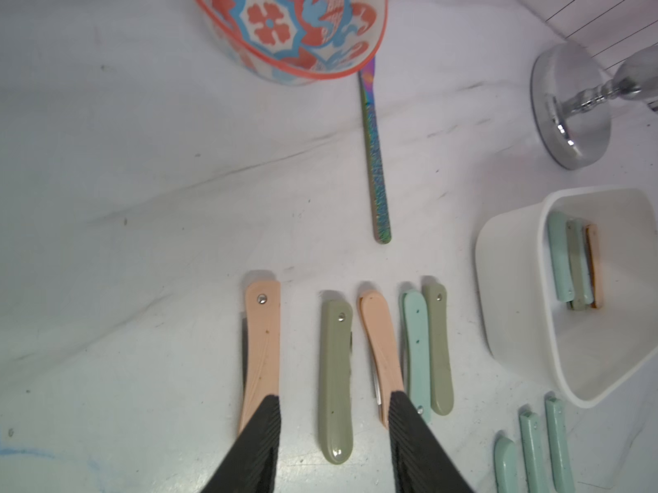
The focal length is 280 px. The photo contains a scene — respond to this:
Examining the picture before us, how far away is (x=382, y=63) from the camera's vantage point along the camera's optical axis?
23.5 centimetres

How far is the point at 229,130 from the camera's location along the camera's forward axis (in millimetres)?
171

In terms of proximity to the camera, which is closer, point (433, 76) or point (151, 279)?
point (151, 279)

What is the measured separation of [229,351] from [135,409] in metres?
0.05

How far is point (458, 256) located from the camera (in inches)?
10.21

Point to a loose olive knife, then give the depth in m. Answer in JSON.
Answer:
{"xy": [336, 342], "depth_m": 0.186}

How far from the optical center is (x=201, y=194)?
0.16 m

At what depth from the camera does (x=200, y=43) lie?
16.7 centimetres

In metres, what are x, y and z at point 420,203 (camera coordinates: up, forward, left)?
(0.035, 0.243, -0.079)

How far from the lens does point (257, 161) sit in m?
0.18

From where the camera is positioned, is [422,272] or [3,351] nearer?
[3,351]

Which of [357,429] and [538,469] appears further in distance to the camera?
[538,469]

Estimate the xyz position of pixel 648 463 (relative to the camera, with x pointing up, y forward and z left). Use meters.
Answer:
(-0.308, 0.422, -0.481)

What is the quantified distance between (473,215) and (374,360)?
0.547ft

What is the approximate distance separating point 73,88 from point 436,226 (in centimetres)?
25.7

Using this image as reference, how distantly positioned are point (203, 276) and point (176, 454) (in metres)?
0.09

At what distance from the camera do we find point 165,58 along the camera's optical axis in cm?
15.8

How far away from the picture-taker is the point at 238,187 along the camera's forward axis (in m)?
0.17
